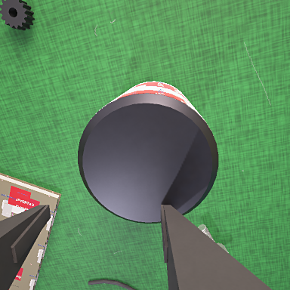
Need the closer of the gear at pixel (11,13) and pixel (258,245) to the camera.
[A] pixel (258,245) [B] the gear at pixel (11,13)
B

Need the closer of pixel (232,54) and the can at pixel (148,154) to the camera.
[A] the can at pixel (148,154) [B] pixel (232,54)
A

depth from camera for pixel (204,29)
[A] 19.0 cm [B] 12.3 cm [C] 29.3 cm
A

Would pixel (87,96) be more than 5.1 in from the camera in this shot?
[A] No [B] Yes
B

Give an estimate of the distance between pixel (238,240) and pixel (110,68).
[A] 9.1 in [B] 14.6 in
A

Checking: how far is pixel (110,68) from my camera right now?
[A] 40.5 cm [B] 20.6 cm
B

